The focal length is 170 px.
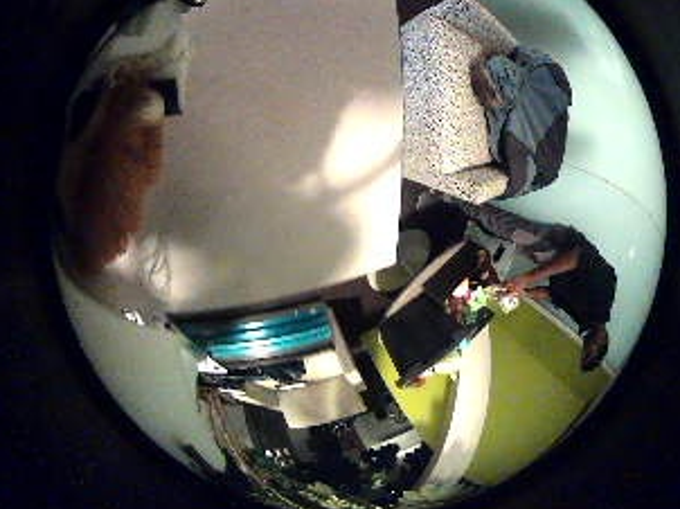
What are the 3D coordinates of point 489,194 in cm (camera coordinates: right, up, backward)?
(53.9, 18.3, -44.3)

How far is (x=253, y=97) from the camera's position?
63mm

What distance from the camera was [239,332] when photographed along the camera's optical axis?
0.748 feet

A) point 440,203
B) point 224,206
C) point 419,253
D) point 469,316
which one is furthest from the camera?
point 419,253

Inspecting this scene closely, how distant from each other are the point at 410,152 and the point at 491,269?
0.655 m

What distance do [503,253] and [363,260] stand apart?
112.9 cm

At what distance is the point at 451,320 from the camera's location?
633 mm

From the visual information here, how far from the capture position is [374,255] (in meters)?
0.161

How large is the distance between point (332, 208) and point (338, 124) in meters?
0.058

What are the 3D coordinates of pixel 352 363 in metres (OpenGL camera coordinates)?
(0.059, -0.659, -0.958)

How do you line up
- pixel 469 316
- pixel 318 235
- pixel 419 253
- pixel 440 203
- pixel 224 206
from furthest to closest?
pixel 419 253
pixel 440 203
pixel 469 316
pixel 318 235
pixel 224 206

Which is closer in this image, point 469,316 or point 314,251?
point 314,251

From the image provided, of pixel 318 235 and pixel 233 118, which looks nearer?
pixel 233 118

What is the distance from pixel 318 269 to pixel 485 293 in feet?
2.750

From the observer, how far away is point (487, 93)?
28.7 cm

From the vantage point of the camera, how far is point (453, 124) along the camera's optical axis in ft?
1.308

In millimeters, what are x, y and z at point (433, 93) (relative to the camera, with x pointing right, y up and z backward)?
(329, 551, -362)

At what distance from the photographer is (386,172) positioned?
115mm

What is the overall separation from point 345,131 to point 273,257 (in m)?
0.104

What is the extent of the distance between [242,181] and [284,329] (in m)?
0.227

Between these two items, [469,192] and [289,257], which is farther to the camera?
[469,192]

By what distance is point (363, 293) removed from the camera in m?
1.454

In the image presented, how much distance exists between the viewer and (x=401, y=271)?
4.666 feet
